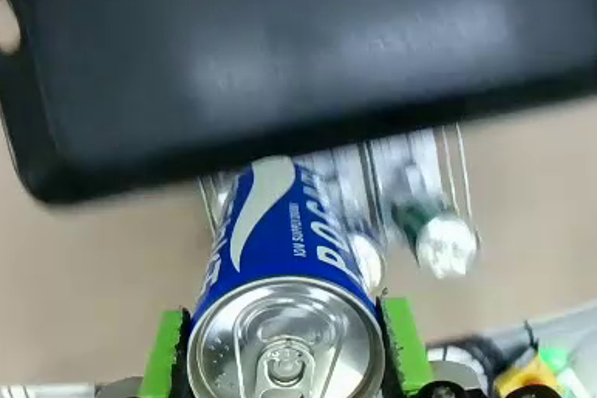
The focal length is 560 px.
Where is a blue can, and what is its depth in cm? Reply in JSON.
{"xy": [285, 346], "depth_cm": 12.9}
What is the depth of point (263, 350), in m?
0.13
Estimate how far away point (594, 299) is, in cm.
55.2
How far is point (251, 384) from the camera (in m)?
0.13
